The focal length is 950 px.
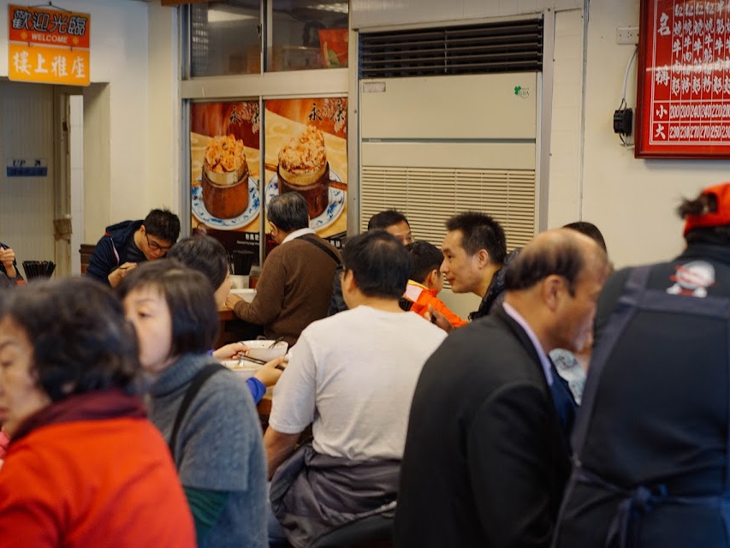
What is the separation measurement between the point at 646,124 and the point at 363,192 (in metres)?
2.01

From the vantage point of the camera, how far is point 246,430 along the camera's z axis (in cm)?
208

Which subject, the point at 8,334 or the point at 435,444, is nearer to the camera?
the point at 8,334

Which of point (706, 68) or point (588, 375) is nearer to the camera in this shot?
point (588, 375)

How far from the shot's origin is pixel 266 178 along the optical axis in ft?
23.0

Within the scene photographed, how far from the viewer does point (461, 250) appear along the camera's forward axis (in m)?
4.13

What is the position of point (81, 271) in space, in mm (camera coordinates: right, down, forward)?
(-2292, -24, 7729)

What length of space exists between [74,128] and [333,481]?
228 inches

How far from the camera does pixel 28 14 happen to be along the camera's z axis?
22.0 ft

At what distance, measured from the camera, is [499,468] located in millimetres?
1967

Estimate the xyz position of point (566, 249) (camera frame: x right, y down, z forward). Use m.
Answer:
(0.46, -0.06, 2.16)

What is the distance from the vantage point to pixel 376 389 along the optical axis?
2.93 m

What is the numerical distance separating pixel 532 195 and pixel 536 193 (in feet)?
0.11

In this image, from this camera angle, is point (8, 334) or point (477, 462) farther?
point (477, 462)

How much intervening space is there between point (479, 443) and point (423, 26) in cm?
435

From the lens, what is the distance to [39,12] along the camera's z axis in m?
6.74

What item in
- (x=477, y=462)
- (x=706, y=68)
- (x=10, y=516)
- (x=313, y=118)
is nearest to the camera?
(x=10, y=516)

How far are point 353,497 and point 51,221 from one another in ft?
22.0

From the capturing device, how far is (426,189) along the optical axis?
6.08 m

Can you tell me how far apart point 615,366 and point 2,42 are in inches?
228

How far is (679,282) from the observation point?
205 centimetres

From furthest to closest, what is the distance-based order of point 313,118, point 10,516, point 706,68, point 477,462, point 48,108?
1. point 48,108
2. point 313,118
3. point 706,68
4. point 477,462
5. point 10,516

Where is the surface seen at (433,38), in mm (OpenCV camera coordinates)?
(426, -1466, 5918)
